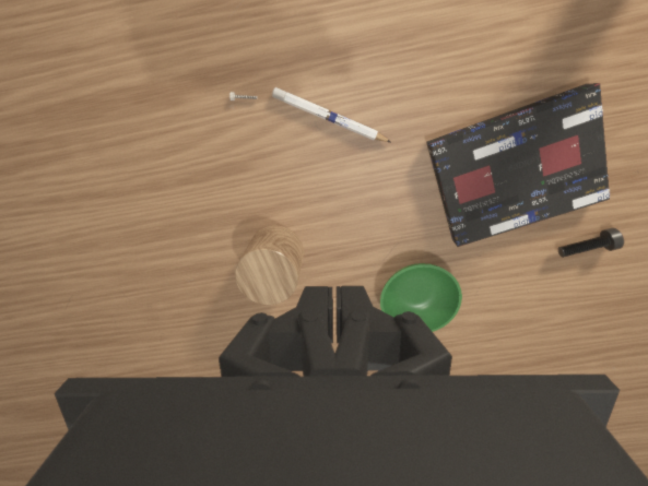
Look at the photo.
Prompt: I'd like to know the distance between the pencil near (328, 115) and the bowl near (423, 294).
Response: About 221 mm.

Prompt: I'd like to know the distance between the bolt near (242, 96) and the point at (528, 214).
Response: About 297 mm.

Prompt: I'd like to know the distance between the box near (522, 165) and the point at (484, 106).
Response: About 66 mm.

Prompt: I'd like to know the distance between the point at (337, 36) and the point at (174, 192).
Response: About 220 mm.

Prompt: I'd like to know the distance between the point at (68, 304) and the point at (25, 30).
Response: About 288 mm.

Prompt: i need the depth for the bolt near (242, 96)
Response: About 333 mm.

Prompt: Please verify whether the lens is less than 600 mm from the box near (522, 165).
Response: Yes.

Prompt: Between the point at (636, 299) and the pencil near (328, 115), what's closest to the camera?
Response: The pencil near (328, 115).

